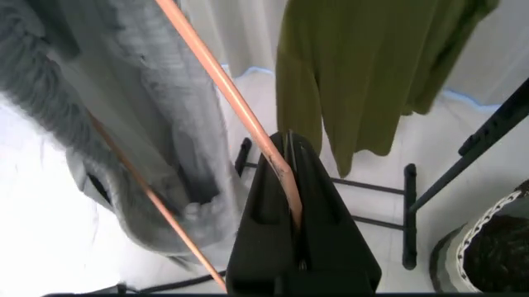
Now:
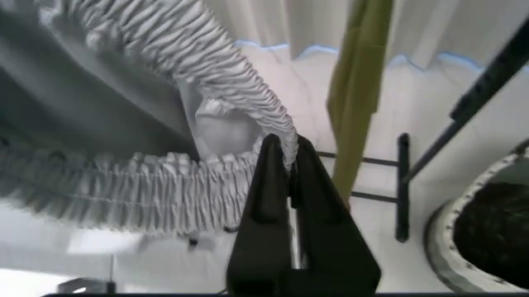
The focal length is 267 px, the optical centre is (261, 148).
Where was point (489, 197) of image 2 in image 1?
[494, 230]
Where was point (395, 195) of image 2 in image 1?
[402, 223]
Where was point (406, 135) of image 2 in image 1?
[412, 166]
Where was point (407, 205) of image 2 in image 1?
[414, 233]
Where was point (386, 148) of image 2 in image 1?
[393, 177]
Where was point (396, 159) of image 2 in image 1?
[403, 188]
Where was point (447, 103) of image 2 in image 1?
[452, 137]
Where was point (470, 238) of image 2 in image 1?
[475, 269]
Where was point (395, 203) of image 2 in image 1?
[402, 230]
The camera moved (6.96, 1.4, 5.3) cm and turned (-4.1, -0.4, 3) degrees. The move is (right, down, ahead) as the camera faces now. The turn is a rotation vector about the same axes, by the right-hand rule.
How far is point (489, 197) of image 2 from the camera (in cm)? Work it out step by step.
Match in image 1: (494, 230)
Lens distortion: too large to triangulate
Depth ≈ 83.3 cm
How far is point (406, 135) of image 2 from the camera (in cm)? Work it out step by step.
Match in image 1: (412, 166)
Lens distortion: small
With the camera's turn undone = (412, 166) rotated by (4.1, 0.4, -3) degrees = (415, 139)
Shift in x = 415 - 406 = 9 px, too small to triangulate
Depth ≈ 102.7 cm
